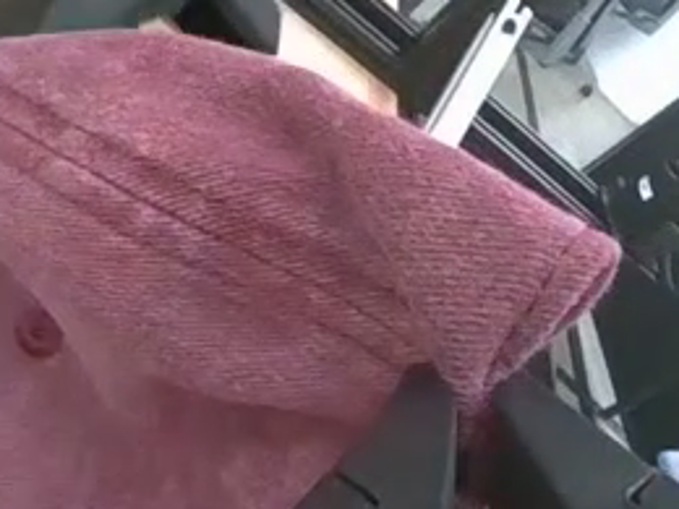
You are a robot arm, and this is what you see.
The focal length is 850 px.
[request] Compare the depth of point column 466, row 408 and point column 534, row 150; which is closer to the camera?
[reply] Point column 466, row 408
[request] Compare the depth of the hat at column 473, row 364 and point column 562, row 92; which is closer to the camera?
[reply] The hat at column 473, row 364
[request] Compare the depth of point column 622, row 90 and point column 113, row 134; which is closer to the camera?
[reply] Point column 113, row 134
